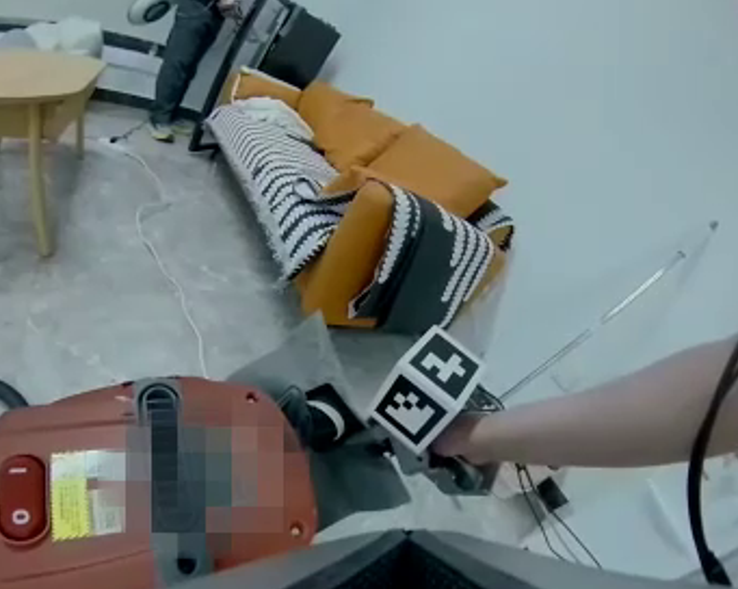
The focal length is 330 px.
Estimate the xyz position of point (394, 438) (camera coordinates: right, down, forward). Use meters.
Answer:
(0.023, 0.129, 0.276)

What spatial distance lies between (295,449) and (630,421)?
0.28 m

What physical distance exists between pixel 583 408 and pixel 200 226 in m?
1.43

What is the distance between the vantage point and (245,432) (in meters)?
0.24

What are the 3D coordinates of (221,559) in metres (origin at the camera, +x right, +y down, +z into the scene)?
(-0.098, 0.159, 0.155)

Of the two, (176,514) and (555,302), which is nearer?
(176,514)

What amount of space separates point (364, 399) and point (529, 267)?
77.1 cm

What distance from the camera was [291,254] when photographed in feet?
3.07

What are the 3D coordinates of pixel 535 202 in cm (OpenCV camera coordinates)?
(61.5, -36.9, 117.3)

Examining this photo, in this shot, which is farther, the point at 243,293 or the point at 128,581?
the point at 243,293

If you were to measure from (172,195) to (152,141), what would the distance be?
0.73 metres

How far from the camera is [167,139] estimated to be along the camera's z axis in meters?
1.90

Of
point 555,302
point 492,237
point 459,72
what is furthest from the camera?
point 459,72

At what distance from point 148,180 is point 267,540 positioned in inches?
66.53

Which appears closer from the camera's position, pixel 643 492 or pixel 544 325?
pixel 643 492

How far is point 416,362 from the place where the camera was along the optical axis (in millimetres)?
263

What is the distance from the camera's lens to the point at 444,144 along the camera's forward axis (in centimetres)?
125.7

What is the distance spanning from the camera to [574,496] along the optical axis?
0.90 m

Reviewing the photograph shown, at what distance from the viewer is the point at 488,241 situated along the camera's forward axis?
1.05m

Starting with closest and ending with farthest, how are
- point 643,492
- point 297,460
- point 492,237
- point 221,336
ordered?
point 297,460, point 643,492, point 221,336, point 492,237

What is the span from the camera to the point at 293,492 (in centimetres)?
21.9

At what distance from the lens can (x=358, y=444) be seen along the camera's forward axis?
369mm

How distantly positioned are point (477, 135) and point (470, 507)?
4.827 feet
